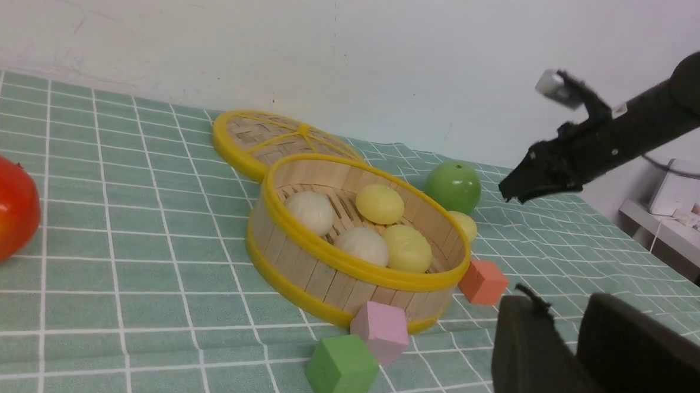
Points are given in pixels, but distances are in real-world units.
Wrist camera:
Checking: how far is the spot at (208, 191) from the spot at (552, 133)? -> 79.5 cm
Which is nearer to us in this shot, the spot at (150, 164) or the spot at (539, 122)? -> The spot at (150, 164)
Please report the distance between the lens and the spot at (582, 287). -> 72.9 cm
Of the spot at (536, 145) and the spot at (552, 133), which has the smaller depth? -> The spot at (536, 145)
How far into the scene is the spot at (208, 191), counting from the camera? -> 56.3 cm
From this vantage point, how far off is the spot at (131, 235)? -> 44.7 cm
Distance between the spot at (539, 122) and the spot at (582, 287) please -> 43.2 cm
